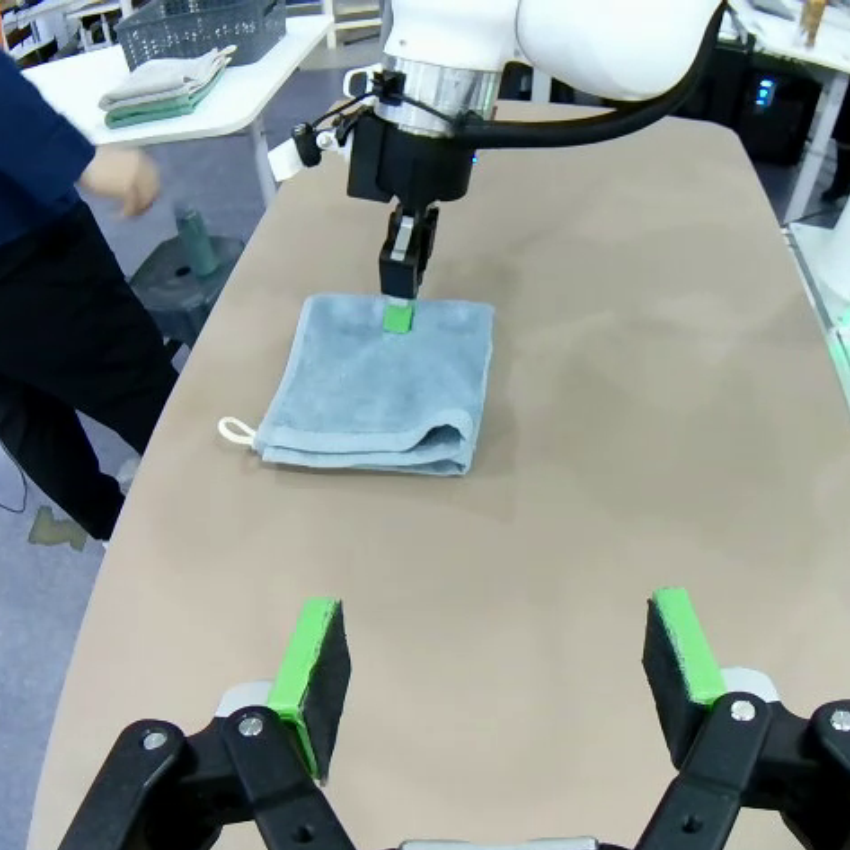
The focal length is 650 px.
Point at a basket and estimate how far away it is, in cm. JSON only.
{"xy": [168, 27], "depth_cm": 91.6}
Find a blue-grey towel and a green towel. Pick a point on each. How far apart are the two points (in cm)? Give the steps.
Blue-grey towel: at (372, 399), depth ≈ 51.3 cm
Green towel: at (177, 106), depth ≈ 85.9 cm
Difference in the image plane ≈ 64.9 cm
Depth difference = 85.9 − 51.3 = 34.6 cm
Straight-line distance = √(difference in the image plane² + depth difference²) = √(64.9² + 34.6²) = 73.5 cm
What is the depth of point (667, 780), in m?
0.35
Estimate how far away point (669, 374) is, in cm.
54.7
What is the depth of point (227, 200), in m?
2.25
